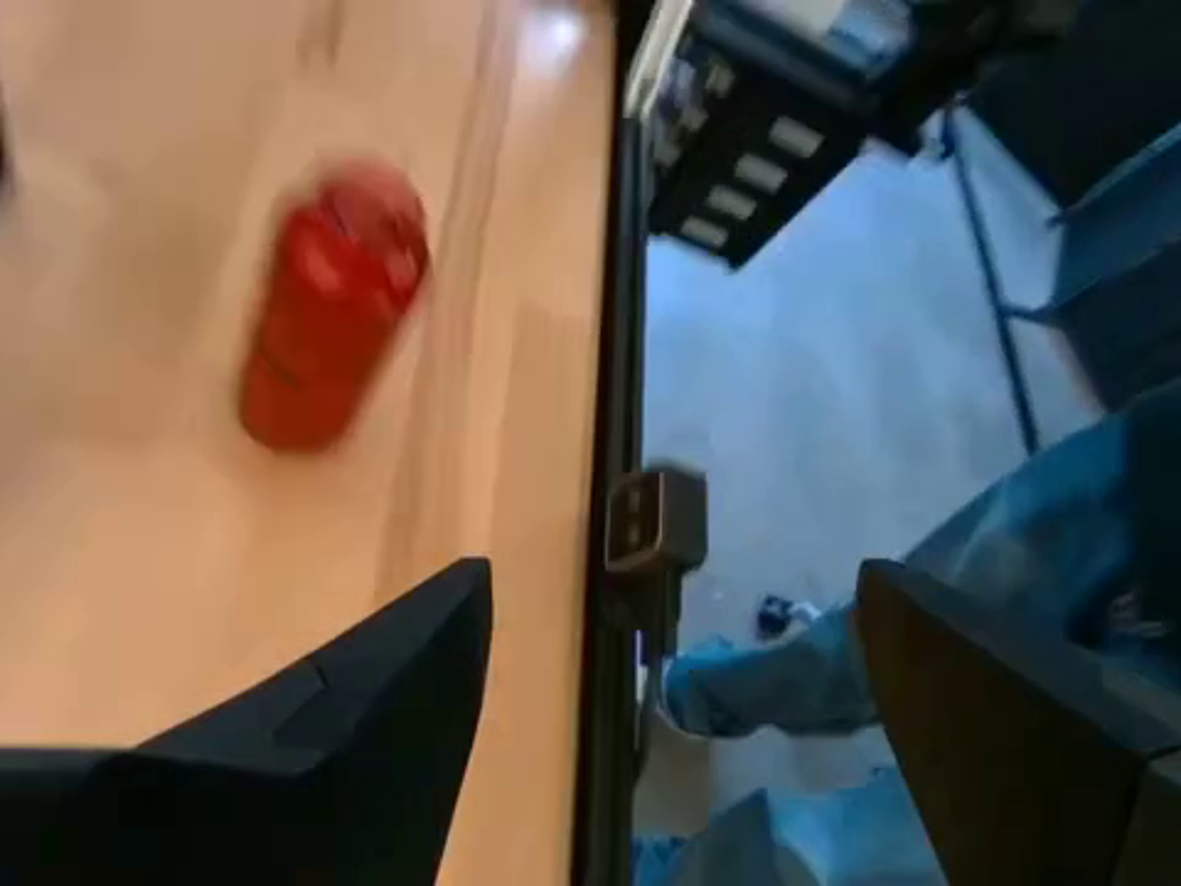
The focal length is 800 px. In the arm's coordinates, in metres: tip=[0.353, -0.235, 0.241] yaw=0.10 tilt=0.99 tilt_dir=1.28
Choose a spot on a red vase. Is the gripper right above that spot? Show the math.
Red vase: pixel (330, 306)
Spot straight below the gripper: (297, 795)
Offset right in the image: about -0.037 m (as if seen from straight overhead; perspective puts the point's pixel right of the landing spot)
Offset up in the image: about 0.133 m
Image right, in the arm's axes = (cos(yaw), sin(yaw)) = (cos(0.10), sin(0.10)) = (0.995, 0.100)
Image up, in the arm's axes = (-sin(yaw), cos(yaw)) = (-0.100, 0.995)
Move = offset right * image right + offset up * image up = -0.037 * (0.995, 0.100) + 0.133 * (-0.100, 0.995) = (-0.050, 0.129) m
Target = tip + move = (0.353, -0.235) + (-0.050, 0.129) = (0.303, -0.106) m
Length of the move = sqrt((-0.050)^2 + 0.129^2) = 0.138 m
Lined up (within 0.02 m)? 0.138 >= 0.02, so no
